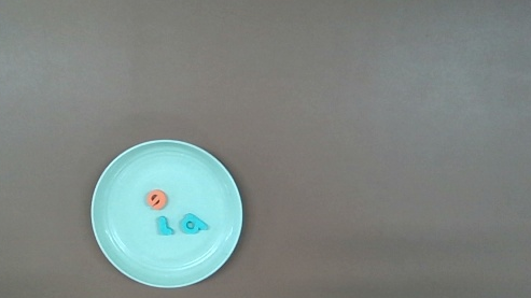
- The round mint-green plate width? Round it.
- approximately 8 inches
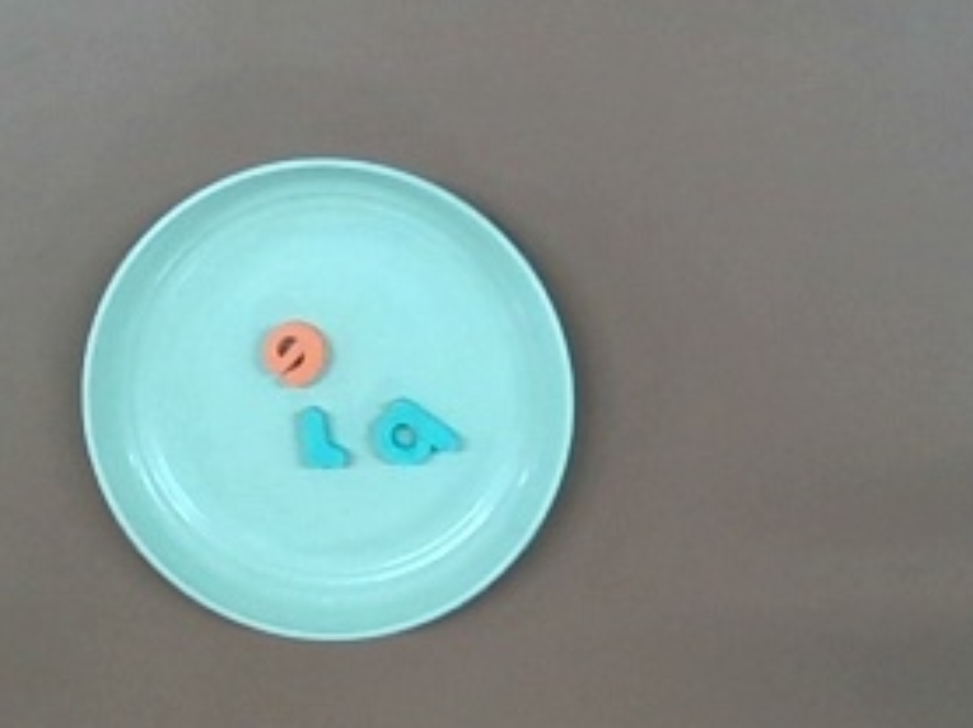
- The green plate width? Round it.
- approximately 8 inches
